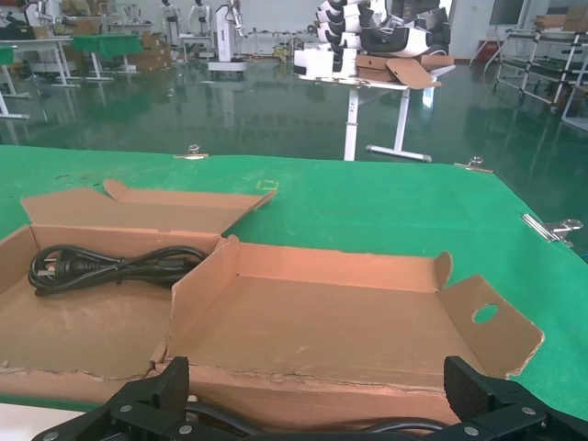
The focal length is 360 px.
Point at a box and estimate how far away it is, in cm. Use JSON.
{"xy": [299, 339], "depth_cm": 30.5}
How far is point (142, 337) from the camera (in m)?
0.342
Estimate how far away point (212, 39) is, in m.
5.025
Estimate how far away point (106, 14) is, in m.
4.824
